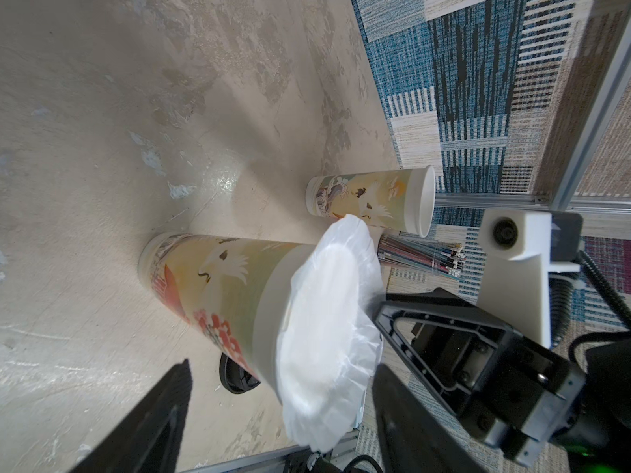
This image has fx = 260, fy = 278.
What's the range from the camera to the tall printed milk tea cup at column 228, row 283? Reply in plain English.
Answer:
Its depth is about 13.7 cm.
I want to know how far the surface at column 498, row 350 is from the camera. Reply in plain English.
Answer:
It's 18.2 cm away.
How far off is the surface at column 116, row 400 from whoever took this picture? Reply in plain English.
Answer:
Around 20.7 cm.
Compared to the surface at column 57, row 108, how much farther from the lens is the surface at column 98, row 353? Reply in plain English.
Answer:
I'd say 3.7 cm.
